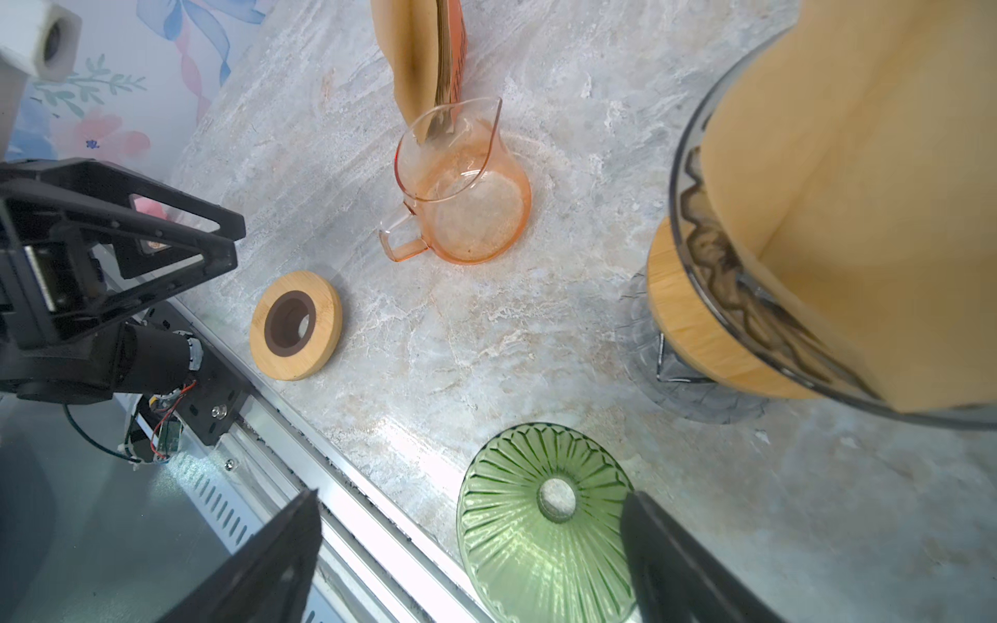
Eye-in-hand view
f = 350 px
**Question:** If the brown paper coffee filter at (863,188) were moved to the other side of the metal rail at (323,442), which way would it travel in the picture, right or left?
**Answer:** Left

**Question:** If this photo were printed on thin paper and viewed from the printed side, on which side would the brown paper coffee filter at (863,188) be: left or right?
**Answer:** Right

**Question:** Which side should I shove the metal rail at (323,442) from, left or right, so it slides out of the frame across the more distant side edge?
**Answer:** Left

